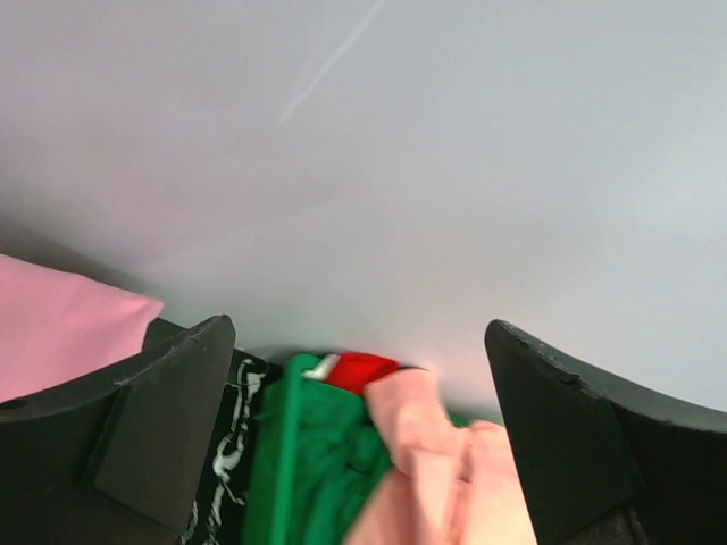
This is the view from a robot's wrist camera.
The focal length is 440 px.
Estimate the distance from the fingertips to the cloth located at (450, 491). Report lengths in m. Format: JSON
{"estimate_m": 0.261}

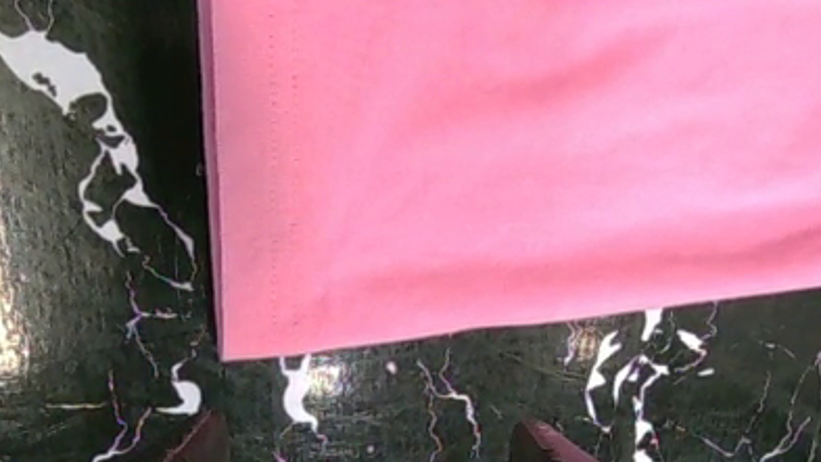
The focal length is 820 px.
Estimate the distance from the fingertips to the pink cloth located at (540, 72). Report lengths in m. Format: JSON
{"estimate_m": 0.133}

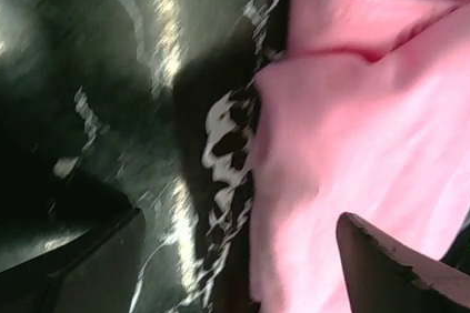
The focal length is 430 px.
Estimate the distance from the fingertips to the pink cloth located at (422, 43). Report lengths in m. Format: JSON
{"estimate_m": 0.092}

